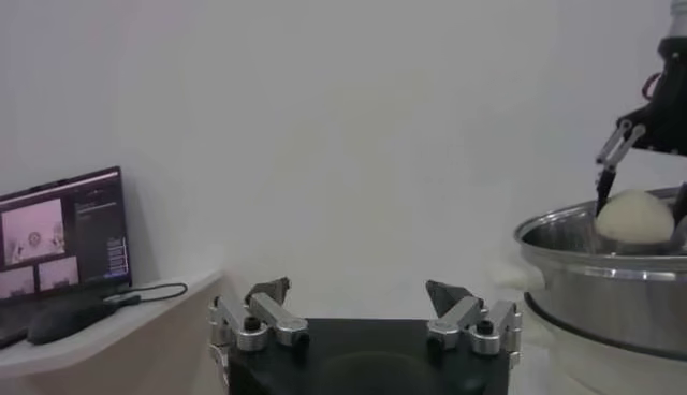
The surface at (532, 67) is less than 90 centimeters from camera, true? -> yes
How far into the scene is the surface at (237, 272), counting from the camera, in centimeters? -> 71.0 centimeters
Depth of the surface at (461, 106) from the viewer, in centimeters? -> 62.4 centimeters
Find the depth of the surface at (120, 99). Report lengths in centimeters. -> 72.2 centimeters
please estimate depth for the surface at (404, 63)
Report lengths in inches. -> 25.0 inches
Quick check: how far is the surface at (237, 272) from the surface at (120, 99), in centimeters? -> 43.1 centimeters
